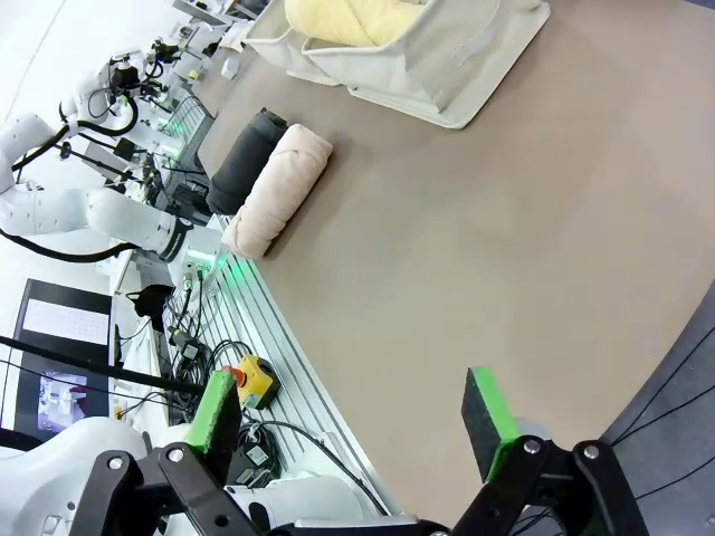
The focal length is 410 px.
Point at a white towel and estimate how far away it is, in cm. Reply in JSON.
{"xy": [294, 168], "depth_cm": 55.0}
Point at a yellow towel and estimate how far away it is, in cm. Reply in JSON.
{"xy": [353, 22], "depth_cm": 41.5}
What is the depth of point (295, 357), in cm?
73.2
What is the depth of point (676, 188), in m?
0.252
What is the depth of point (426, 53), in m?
0.350
